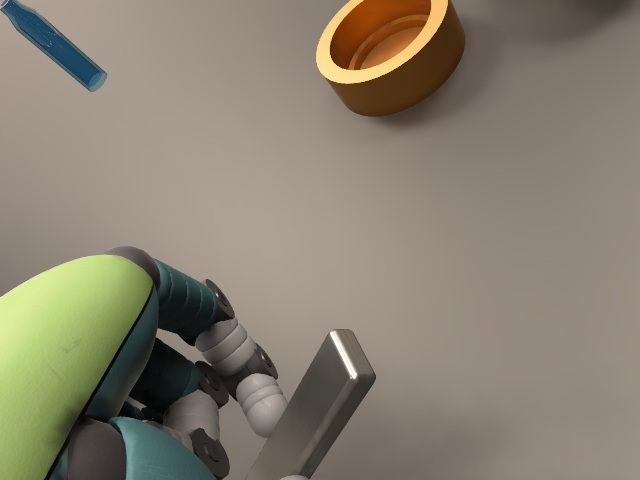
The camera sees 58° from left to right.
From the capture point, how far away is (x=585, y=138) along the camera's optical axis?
24.7 centimetres

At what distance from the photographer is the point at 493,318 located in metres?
0.229

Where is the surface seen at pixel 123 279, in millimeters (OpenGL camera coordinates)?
(-42, -8, -122)

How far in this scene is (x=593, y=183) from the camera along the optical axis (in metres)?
0.235

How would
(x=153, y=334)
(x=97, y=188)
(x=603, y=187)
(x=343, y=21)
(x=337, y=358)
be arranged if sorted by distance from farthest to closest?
(x=97, y=188)
(x=343, y=21)
(x=603, y=187)
(x=337, y=358)
(x=153, y=334)

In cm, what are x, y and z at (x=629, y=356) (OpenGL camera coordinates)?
(10.6, -4.0, -19.7)

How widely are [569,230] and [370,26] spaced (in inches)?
7.36

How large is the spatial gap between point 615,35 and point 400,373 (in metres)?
0.185

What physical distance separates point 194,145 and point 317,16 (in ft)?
0.416

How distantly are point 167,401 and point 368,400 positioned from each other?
102 mm

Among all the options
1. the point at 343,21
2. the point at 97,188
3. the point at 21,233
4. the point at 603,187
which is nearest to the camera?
the point at 603,187

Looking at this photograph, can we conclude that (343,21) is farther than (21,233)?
No

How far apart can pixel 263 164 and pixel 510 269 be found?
0.175 m

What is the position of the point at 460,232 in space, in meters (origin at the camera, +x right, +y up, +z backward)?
(0.063, 0.003, -0.257)

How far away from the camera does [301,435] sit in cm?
15.9

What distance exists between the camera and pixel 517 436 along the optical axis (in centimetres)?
20.3

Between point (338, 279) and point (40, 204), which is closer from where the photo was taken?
point (338, 279)

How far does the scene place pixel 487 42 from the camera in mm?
306

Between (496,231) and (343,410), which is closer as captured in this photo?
(343,410)

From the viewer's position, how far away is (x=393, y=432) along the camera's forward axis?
0.227m

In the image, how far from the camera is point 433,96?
0.308 m

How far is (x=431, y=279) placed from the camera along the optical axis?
253 mm

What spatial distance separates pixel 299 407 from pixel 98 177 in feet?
1.170
